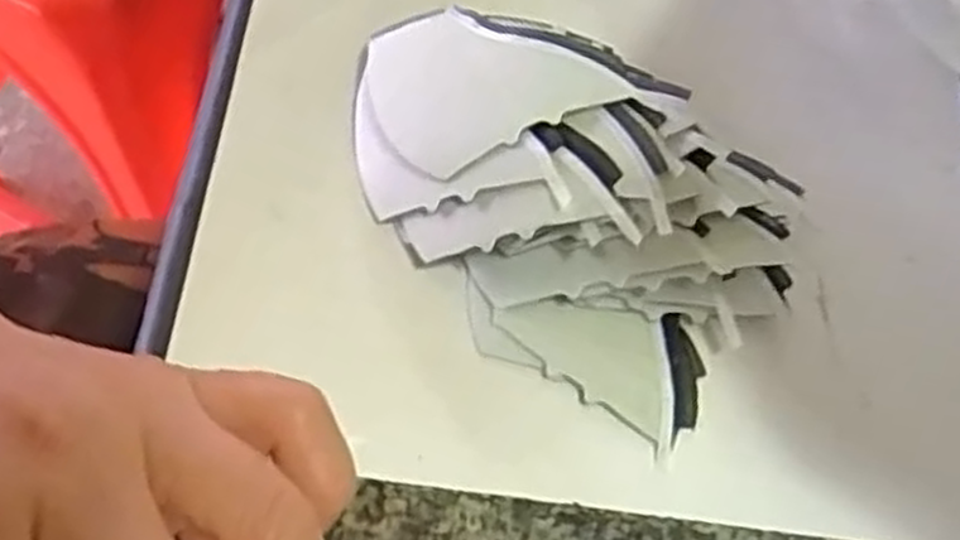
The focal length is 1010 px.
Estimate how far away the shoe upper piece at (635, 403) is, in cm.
31.1
